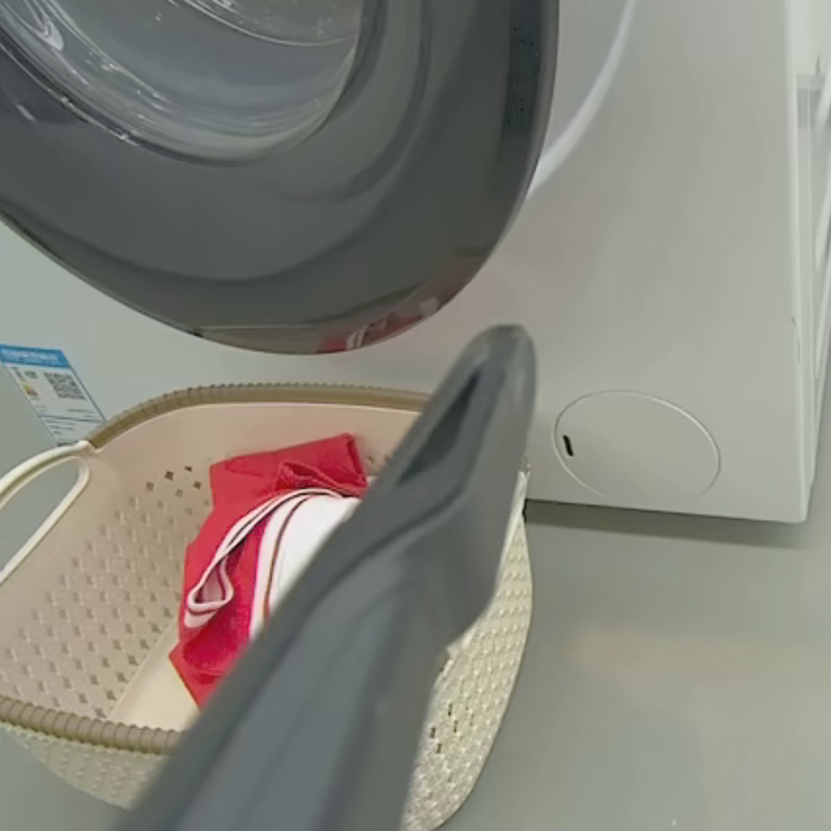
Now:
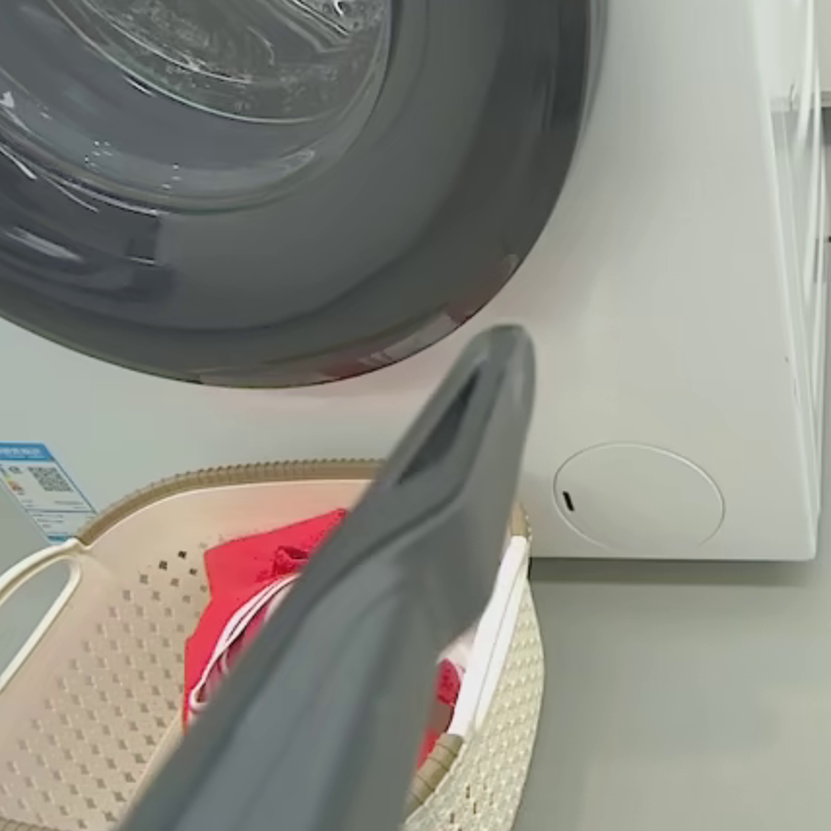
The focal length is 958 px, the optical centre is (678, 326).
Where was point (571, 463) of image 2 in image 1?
[573, 407]
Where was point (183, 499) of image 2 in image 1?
[190, 413]
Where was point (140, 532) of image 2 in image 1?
[148, 442]
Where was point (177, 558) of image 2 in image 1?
[183, 470]
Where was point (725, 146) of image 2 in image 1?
[749, 101]
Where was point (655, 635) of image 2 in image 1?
[642, 585]
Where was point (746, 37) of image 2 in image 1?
out of view
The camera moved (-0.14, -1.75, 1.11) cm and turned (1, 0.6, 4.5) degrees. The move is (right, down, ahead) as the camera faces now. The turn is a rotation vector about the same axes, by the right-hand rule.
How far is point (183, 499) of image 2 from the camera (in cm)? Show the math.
Same point in image 1: (190, 413)
Lens distortion: small
With the camera's turn undone = (190, 413) rotated by (-1, -0.6, -4.5) degrees = (185, 469)
Disparity in y = 469 - 499 = -30 px
Pixels from centre = 469 - 326 = 143 px
Depth = (focal length × move down - pixels from centre × move ahead) / disparity = (958 × (-1.75) - 143 × 1.11) / (-30) = (-1676.5 - 158.73) / (-30) = -1835.23 / (-30) = 61.2 cm
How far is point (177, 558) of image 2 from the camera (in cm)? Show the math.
Same point in image 1: (183, 470)
Lens distortion: small
With the camera's turn undone = (183, 470) rotated by (-1, -0.6, -4.5) degrees = (182, 527)
Disparity in y = 527 - 558 = -31 px
Pixels from centre = 527 - 326 = 201 px
Depth = (focal length × move down - pixels from centre × move ahead) / disparity = (958 × (-1.75) - 201 × 1.11) / (-31) = (-1676.5 - 223.11) / (-31) = -1899.61 / (-31) = 61.3 cm
